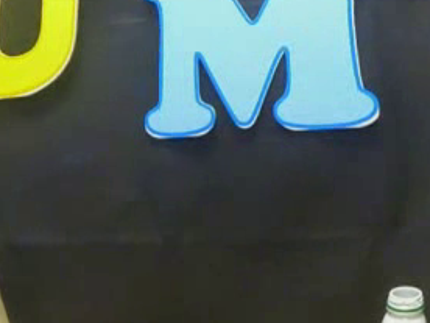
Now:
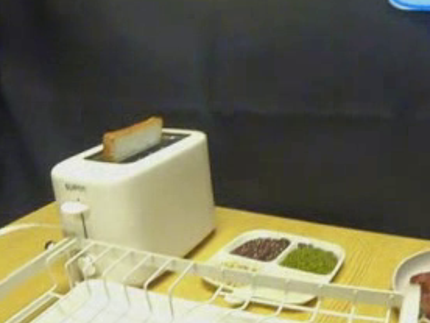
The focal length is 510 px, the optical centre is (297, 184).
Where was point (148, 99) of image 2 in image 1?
out of view
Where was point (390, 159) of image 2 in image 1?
[161, 277]
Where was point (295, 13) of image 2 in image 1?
[63, 144]
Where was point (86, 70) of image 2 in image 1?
out of view
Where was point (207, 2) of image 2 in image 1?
out of view
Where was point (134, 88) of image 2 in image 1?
out of view
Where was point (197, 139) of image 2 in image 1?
out of view
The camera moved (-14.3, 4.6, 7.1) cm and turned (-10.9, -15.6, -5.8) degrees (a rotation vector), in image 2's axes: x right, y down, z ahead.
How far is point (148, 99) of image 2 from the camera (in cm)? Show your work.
Same point in image 1: out of view, so can't triangulate
Depth by eye ≈ 86.6 cm
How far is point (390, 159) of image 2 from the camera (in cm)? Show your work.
Same point in image 1: (161, 277)
Lens distortion: too large to triangulate
Depth by eye ≈ 75.3 cm
